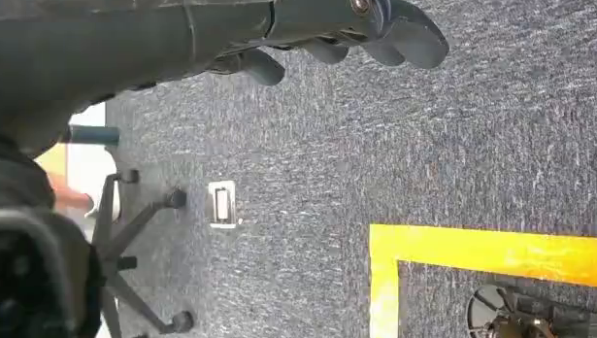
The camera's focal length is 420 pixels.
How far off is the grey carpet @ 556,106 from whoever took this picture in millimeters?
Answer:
Around 609 millimeters
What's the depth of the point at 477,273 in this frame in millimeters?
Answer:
Around 690 millimeters
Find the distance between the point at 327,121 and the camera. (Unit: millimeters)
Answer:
Around 927 millimeters
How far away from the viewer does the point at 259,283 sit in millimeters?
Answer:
Around 1066 millimeters
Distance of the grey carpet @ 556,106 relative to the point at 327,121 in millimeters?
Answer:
Around 459 millimeters
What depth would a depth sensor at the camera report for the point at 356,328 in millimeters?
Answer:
Around 862 millimeters
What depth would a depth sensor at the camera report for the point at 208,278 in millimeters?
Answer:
Around 1214 millimeters
